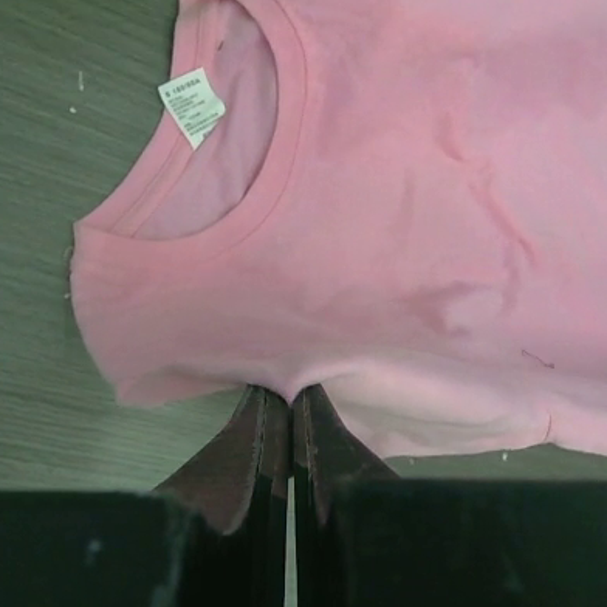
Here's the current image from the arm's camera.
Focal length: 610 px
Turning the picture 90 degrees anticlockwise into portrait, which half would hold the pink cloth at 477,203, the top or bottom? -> Top.
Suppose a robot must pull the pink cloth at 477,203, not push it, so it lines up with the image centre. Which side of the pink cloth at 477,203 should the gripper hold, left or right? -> Left.
